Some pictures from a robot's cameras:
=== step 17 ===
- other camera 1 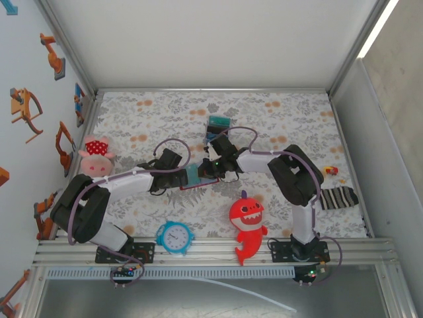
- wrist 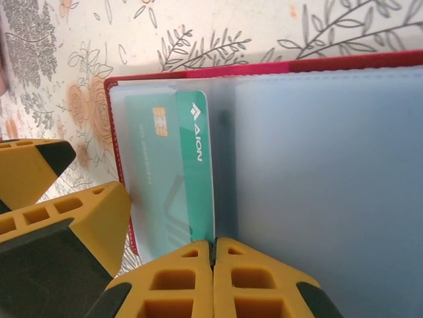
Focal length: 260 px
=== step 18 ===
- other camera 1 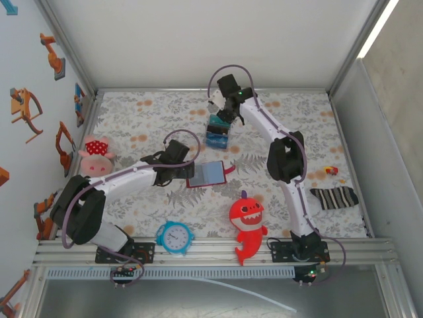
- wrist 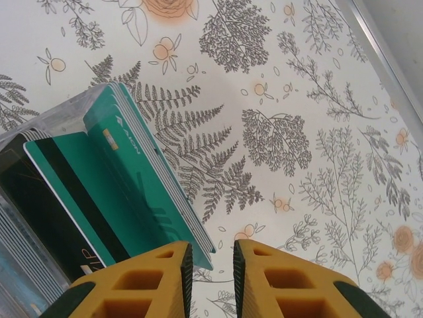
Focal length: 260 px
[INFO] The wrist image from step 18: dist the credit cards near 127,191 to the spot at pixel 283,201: 5.4 inches
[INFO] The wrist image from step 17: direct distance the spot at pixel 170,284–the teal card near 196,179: 1.3 inches
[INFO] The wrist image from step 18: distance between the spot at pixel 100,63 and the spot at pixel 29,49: 1.6 inches
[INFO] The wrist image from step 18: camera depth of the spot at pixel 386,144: 10.1 inches
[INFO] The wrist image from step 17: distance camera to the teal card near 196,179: 3.6 inches
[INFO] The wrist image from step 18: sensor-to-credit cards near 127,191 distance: 5.3 inches
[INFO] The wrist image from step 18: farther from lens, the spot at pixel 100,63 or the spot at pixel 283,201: The spot at pixel 283,201
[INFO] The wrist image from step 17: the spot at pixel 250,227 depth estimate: 3.6 inches
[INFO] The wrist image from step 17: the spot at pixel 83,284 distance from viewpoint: 4.1 inches
